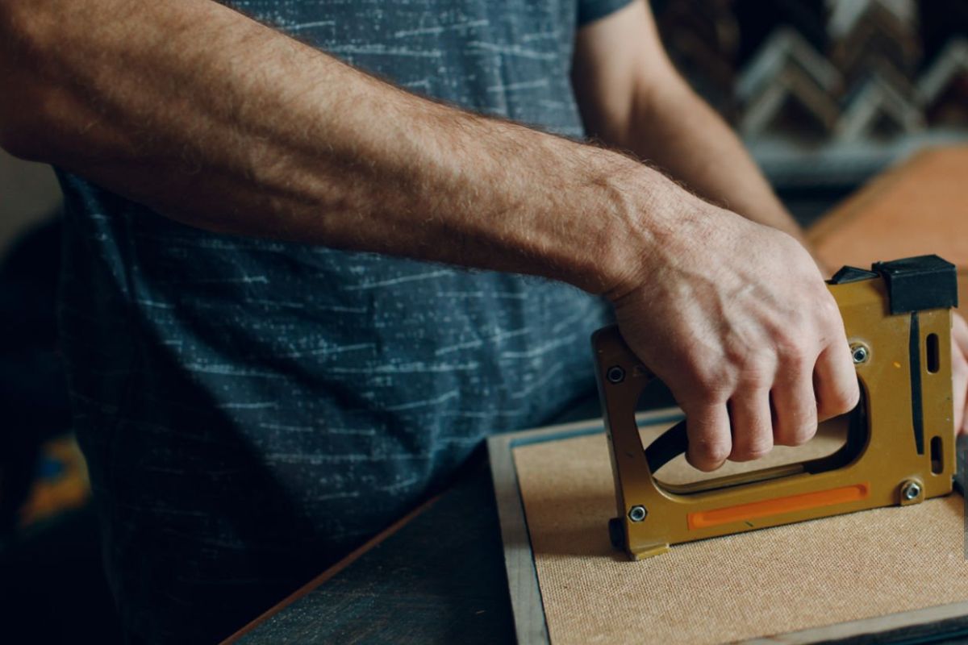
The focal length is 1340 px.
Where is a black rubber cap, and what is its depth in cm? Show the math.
Pixel: (920, 284)
Edges: (871, 267), (957, 287)
Span in the image = sqrt((957 - 871)^2 + (287 - 267)^2) = 88 px
Physical span: about 3.9 cm
Distance from the camera = focal length * physical span / span in the image = 1340 * 3.9 / 88 = 59.4 cm
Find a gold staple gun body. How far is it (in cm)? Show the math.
Pixel: (822, 484)
Edges: (610, 522), (949, 357)
Span in the image = sqrt((949 - 610)^2 + (522 - 357)^2) = 377 px
Physical span: about 16.8 cm
Distance from the camera = focal length * physical span / span in the image = 1340 * 16.8 / 377 = 59.7 cm
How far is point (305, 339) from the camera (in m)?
0.70
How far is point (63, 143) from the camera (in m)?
0.57
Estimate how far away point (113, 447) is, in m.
0.72
